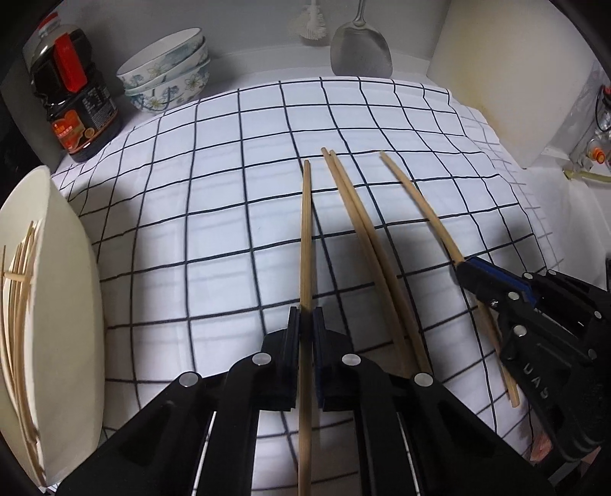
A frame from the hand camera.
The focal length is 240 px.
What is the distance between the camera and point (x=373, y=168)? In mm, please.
approximately 184 mm
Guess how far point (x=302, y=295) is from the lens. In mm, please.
approximately 135 mm
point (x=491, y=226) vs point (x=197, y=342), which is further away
point (x=491, y=226)
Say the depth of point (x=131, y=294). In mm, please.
approximately 131 mm
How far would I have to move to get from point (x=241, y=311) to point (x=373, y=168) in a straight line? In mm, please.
approximately 153 mm
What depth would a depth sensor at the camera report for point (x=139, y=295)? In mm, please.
approximately 132 mm
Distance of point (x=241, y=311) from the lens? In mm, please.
approximately 133 mm
